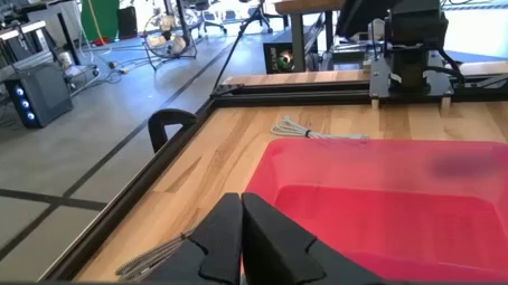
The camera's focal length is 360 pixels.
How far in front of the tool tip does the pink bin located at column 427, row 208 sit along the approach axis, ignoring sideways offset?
~266 mm
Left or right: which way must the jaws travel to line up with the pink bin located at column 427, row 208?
right
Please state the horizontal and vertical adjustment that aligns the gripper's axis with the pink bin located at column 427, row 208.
right 239 mm, then down 148 mm
